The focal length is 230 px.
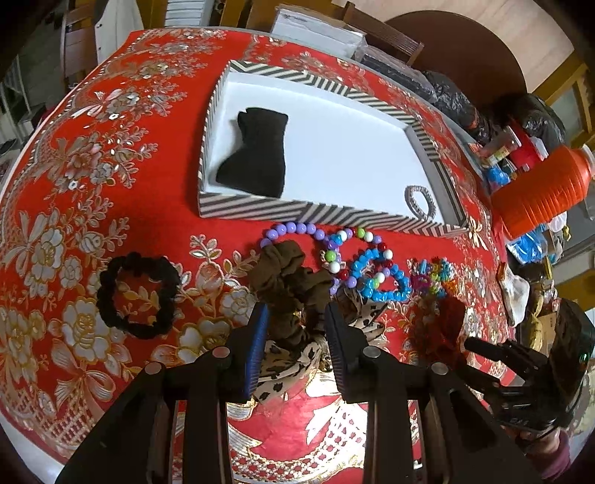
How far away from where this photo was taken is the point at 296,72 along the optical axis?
24.6 centimetres

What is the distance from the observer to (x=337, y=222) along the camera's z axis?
0.199m

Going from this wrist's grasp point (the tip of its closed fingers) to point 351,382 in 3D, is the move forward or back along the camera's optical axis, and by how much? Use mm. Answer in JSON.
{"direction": "back", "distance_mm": 64}

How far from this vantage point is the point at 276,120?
0.652 ft

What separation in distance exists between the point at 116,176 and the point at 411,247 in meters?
0.320

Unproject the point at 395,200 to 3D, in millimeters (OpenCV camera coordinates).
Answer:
(120, -61, 259)

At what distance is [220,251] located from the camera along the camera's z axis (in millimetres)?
169

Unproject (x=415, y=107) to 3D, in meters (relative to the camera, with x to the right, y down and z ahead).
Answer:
(0.311, -0.380, 0.462)

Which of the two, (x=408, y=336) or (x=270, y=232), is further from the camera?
(x=408, y=336)

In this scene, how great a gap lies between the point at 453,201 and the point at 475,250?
0.113 m

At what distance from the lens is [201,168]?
14.6cm

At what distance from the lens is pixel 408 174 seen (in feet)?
0.970

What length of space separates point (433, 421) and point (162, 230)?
7.73 inches

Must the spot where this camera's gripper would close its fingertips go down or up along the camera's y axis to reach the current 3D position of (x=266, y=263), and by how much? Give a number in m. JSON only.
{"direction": "up", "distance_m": 0.026}

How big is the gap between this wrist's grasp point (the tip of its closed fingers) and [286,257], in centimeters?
3.8

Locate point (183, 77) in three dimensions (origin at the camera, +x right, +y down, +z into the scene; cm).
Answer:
(-16.5, -24.8, 22.8)

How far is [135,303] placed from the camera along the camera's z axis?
13.1cm

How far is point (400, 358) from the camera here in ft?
0.619

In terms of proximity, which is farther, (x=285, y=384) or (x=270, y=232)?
(x=270, y=232)

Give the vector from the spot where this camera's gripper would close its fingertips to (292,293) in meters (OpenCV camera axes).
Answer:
(-0.003, -0.005, 0.026)

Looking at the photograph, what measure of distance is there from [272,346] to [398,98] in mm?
593

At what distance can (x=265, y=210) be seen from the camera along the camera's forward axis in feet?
0.559

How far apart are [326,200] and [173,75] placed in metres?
0.295

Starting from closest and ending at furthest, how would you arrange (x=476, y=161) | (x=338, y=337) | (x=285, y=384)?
(x=338, y=337) → (x=285, y=384) → (x=476, y=161)

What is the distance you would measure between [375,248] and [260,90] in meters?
0.252

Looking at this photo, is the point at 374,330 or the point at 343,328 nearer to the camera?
the point at 343,328

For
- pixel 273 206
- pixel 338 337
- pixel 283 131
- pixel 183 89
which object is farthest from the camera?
pixel 183 89
